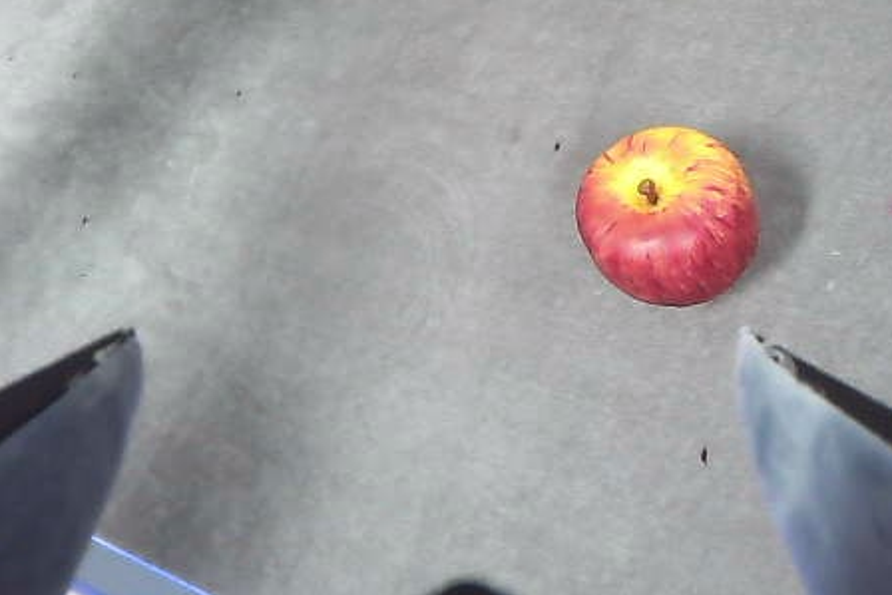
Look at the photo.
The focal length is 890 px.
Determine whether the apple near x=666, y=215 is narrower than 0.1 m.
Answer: yep
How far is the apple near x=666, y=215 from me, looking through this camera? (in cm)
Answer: 35.0
